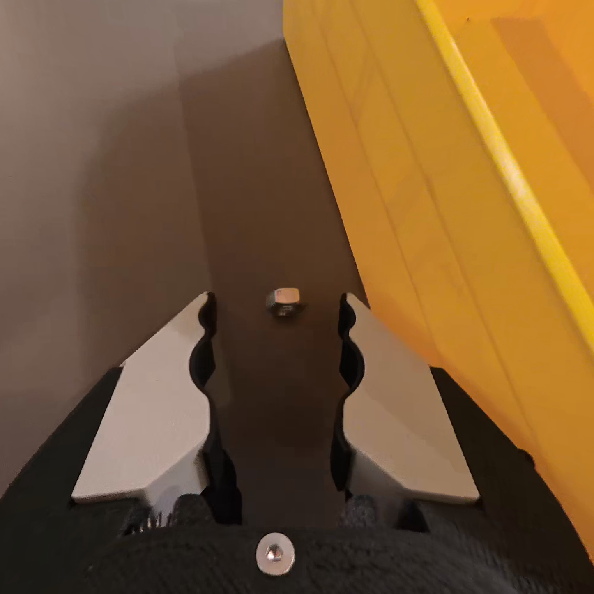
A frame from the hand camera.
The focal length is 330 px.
In this photo, of the spot at pixel column 415, row 513 and the spot at pixel column 299, row 372, the more distant one is the spot at pixel column 299, row 372.
In this photo, of the spot at pixel column 401, row 362 and the spot at pixel column 234, row 282, the more distant one is the spot at pixel column 234, row 282.
In this photo, of the spot at pixel column 320, row 300 and the spot at pixel column 500, row 349, the more distant one is the spot at pixel column 320, row 300.
A straight line from the spot at pixel column 320, row 300 to the spot at pixel column 299, row 372 would be 3.7 cm long.
The spot at pixel column 302, row 314 is at a depth of 15.8 cm.
Measured in 3D, the distance from the spot at pixel column 401, row 362 to the spot at pixel column 500, row 349 is 2.5 cm.
The estimated distance from the spot at pixel column 415, row 513 to the spot at pixel column 234, row 282 is 12.2 cm.
